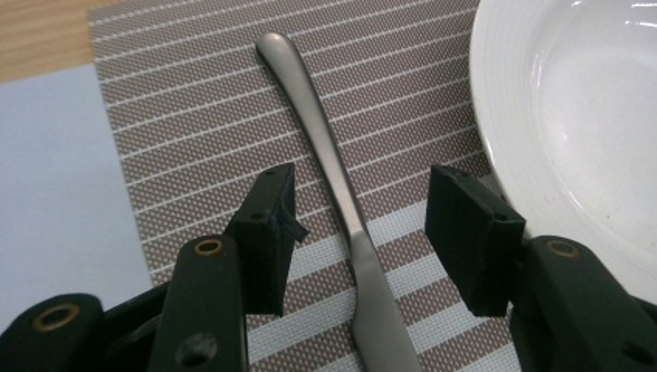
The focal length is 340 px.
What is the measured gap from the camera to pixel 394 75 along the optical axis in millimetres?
170

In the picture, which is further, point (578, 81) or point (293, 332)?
point (578, 81)

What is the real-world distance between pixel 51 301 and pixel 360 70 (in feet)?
0.492

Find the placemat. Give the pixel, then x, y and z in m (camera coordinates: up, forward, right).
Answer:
[186, 99], at (0.040, 0.156, -0.066)

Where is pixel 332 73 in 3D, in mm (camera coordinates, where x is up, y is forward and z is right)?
(56, 167, 2)

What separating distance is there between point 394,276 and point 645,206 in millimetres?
126

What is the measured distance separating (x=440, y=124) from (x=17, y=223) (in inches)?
7.38

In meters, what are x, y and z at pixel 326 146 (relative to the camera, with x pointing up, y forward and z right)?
(0.018, 0.153, -0.001)

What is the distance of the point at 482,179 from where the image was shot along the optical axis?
0.519 ft

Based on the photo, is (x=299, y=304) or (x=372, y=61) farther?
(x=372, y=61)

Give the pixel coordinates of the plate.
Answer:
(572, 123)

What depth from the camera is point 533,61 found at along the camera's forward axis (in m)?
0.154

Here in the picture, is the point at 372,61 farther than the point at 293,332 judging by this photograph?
Yes

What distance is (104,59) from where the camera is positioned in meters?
0.157

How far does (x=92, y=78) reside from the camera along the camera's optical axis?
0.505 feet

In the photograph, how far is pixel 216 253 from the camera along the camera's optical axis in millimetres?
69

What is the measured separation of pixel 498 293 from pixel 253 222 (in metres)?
0.059

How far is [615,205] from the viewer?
0.155 meters

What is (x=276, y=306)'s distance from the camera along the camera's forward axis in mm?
79

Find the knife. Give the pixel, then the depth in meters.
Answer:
(341,202), 0.146 meters
